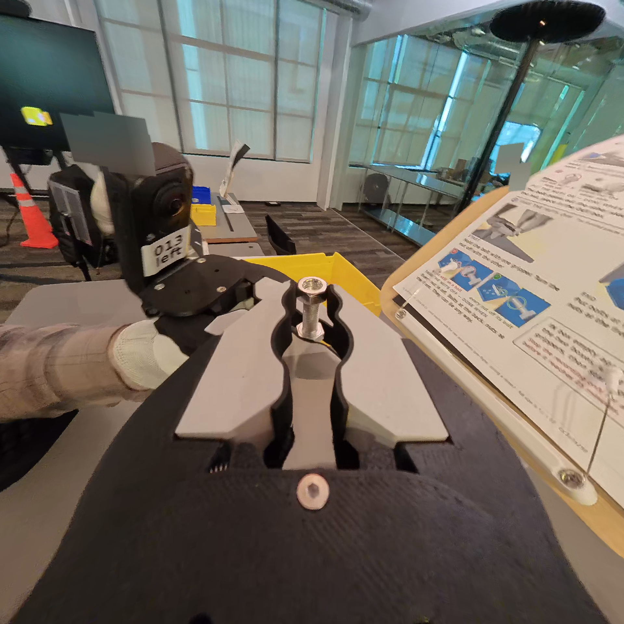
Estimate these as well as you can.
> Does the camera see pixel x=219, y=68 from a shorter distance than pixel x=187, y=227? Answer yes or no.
no
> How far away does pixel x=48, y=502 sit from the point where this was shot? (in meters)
0.27 m
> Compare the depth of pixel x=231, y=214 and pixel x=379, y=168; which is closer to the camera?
pixel x=231, y=214
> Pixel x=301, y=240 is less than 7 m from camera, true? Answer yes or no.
yes
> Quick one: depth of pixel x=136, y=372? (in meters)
0.25 m
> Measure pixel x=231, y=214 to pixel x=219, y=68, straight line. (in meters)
3.27 m
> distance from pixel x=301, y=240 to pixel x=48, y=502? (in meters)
3.79 m
